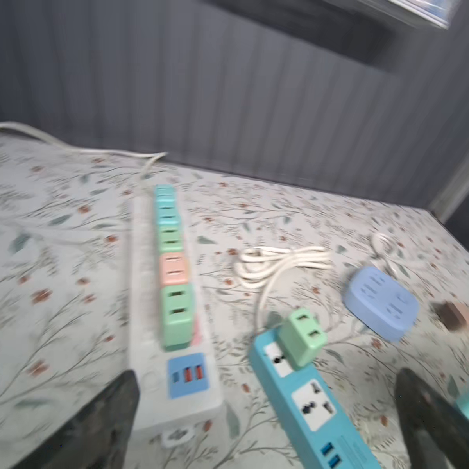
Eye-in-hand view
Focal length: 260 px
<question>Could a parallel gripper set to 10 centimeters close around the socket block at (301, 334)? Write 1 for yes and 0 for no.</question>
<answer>1</answer>
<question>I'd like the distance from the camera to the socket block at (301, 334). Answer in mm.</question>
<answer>252</answer>
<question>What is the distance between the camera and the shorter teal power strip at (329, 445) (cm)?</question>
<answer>23.1</answer>
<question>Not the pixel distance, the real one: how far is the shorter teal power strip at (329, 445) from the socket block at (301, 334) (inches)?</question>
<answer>3.5</answer>
